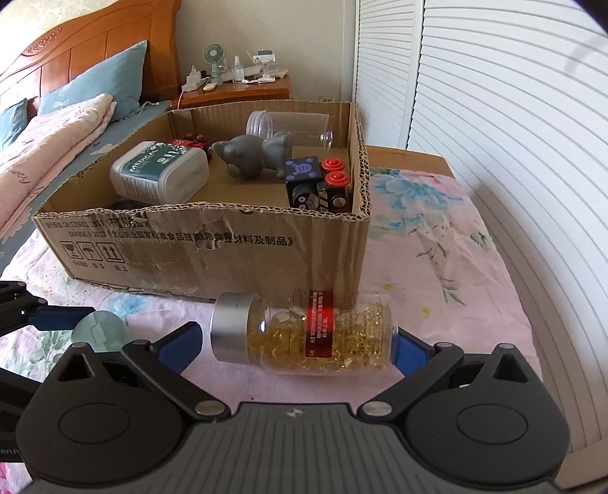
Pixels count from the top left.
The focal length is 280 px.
### what is distance of the grey elephant toy at (253, 156) to the camera
(Unit: cm) A rough figure will do. Leave out the unit.
25

### what is distance of the white medical bottle at (160, 177) to the camera
(Unit: cm) A rough figure will do. Leave out the unit.
21

### what is distance of the spot at (201, 295) to the camera
(Unit: cm) A rough figure will do. Leave out the unit.
18

### what is distance of the nightstand at (236, 89) to the camera
(Unit: cm) A rough figure will do. Leave out the unit.
94

